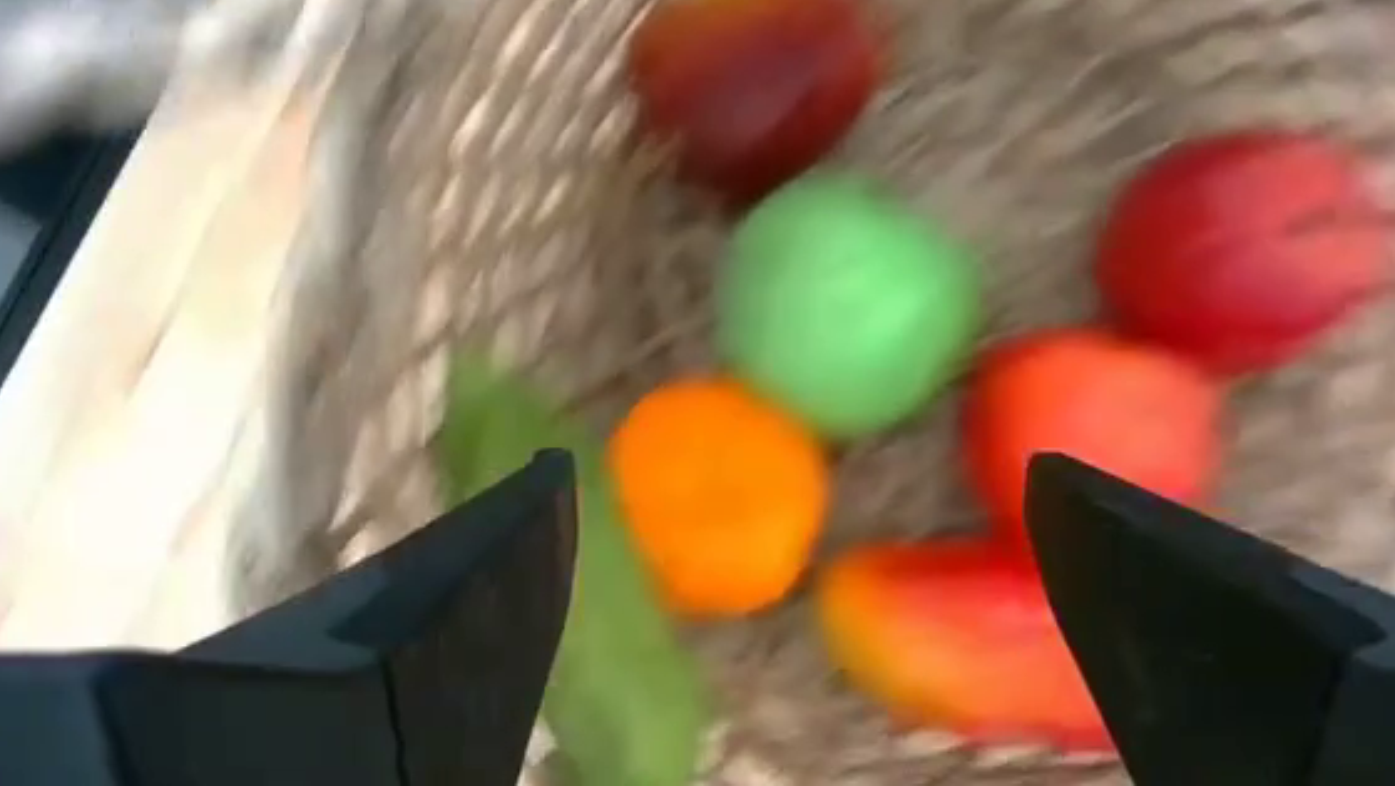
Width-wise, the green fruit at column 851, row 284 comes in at 3 inches.
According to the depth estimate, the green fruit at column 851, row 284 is 9 inches from the camera.
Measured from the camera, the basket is 12 inches away.
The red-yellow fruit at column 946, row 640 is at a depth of 9 inches.
